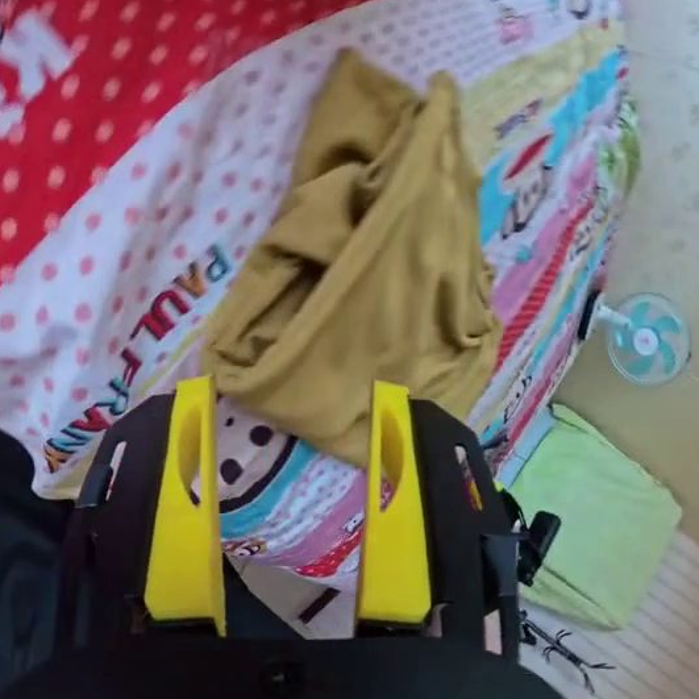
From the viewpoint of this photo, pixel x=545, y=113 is 48.4 centimeters away.
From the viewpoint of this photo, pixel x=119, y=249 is 15.1 centimeters away.
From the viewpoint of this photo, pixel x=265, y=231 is 22.1 centimeters away.
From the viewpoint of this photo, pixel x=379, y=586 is 6.3 centimeters away.
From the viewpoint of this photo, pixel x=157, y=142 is 14.8 centimeters away.
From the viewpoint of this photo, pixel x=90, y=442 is 17.9 centimeters away.
